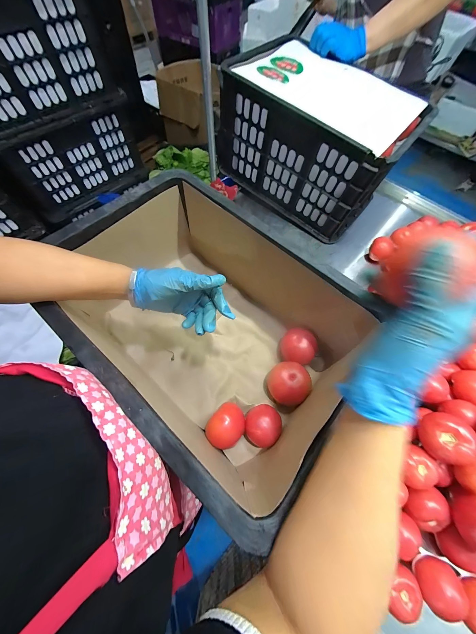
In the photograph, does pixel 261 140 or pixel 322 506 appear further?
pixel 261 140

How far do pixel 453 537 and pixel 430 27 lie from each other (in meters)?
1.26

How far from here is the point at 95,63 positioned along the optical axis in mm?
723

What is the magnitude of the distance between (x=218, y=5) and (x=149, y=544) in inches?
113.29

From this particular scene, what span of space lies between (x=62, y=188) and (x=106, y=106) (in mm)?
338

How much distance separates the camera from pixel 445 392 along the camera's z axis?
1.476 ft

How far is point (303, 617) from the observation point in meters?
0.16

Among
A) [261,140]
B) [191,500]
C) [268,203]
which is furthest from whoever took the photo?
[268,203]

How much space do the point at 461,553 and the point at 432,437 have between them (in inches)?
7.68

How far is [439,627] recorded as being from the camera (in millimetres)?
376

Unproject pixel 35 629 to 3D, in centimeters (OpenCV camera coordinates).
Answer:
(-10.7, 16.4, 11.5)

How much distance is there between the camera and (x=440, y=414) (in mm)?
410

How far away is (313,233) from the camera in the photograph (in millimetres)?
712

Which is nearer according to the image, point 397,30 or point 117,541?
point 117,541

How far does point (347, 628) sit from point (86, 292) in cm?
39.9

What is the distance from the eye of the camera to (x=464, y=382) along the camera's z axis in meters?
0.45

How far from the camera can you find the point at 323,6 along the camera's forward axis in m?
1.04

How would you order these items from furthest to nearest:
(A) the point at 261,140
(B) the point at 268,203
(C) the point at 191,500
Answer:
(B) the point at 268,203 → (A) the point at 261,140 → (C) the point at 191,500

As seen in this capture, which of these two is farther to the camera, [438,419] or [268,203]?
[268,203]

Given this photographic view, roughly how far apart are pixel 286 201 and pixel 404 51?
0.54 meters

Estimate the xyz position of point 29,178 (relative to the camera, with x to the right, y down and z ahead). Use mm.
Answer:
(-722, -479, 757)

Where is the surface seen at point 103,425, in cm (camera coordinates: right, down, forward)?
(-12.3, 9.9, 19.9)

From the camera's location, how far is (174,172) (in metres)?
0.41
